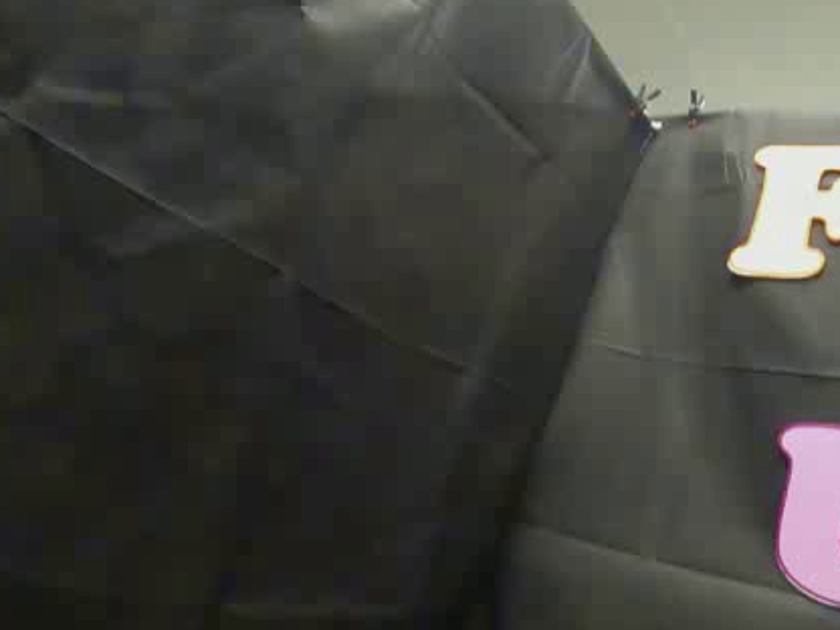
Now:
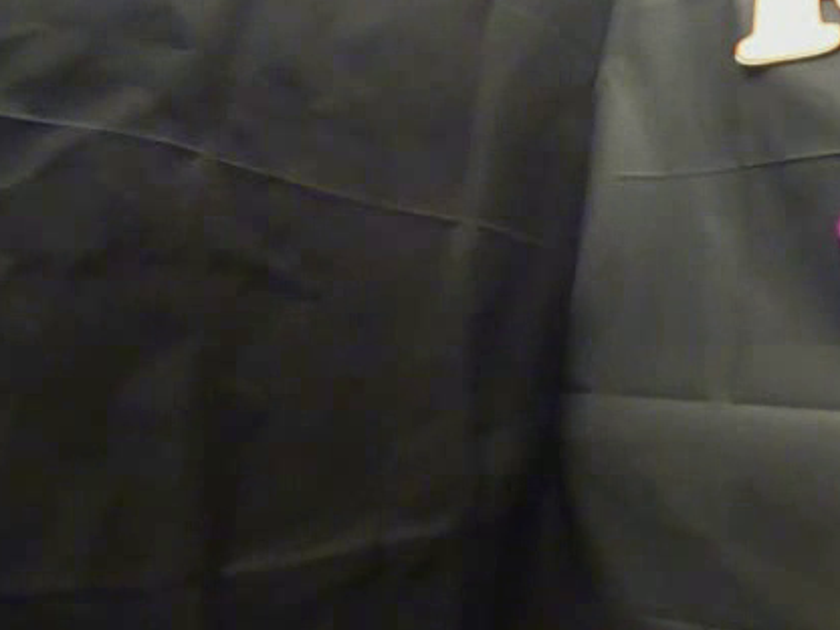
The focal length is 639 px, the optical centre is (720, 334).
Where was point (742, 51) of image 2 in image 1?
[734, 259]
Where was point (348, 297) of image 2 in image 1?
[367, 415]
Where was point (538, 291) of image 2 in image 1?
[513, 434]
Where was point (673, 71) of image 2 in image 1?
[671, 258]
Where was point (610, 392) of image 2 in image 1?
[556, 531]
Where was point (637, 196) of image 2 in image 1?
[614, 368]
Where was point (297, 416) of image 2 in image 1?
[306, 504]
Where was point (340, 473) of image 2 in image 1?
[326, 555]
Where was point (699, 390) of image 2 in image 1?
[631, 545]
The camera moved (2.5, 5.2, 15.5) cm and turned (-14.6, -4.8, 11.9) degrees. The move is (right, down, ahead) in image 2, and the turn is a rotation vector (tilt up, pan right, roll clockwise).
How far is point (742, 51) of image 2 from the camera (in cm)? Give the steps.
In image 1: (734, 259)
Lens distortion: too large to triangulate
Estimated depth ≈ 94.9 cm
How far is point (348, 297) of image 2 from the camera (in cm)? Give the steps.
In image 1: (367, 415)
Lens distortion: too large to triangulate
Estimated depth ≈ 56.3 cm
